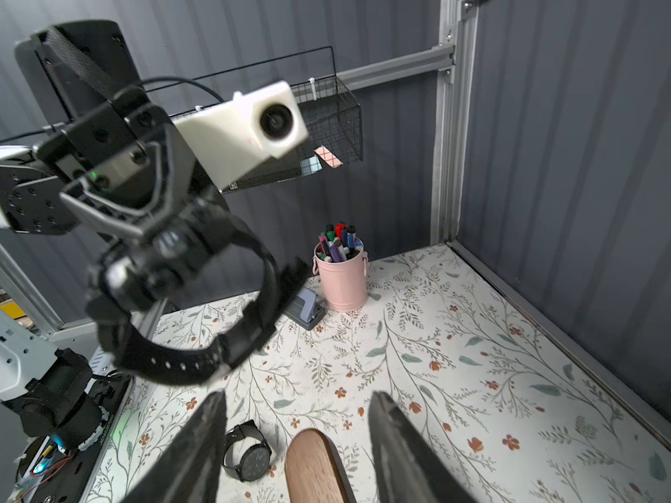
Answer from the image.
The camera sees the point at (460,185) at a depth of 69 cm.
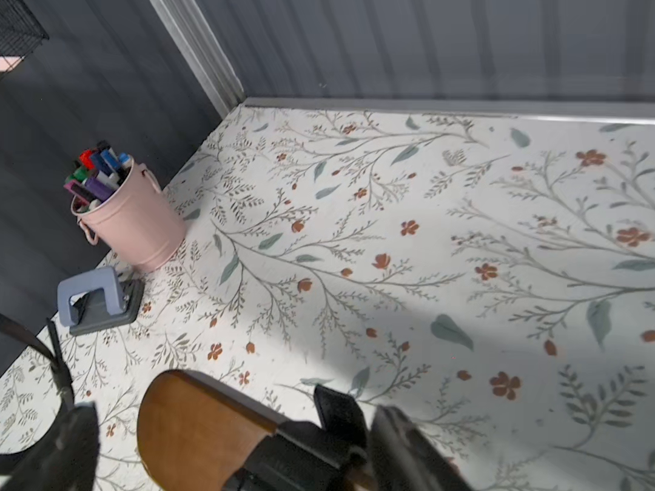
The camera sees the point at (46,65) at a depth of 49 cm.
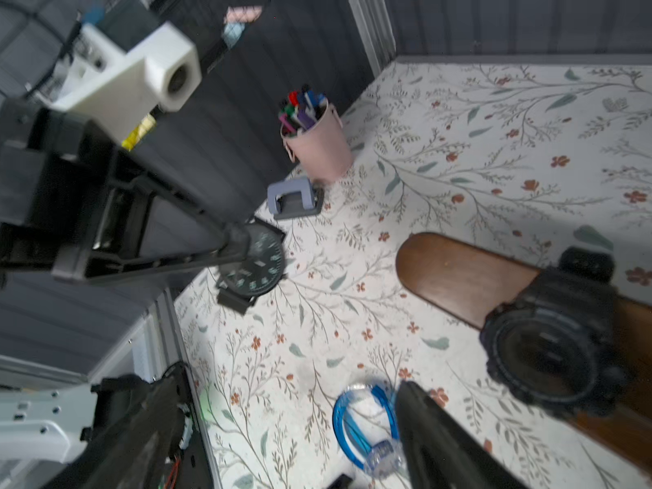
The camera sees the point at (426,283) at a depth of 21 cm.
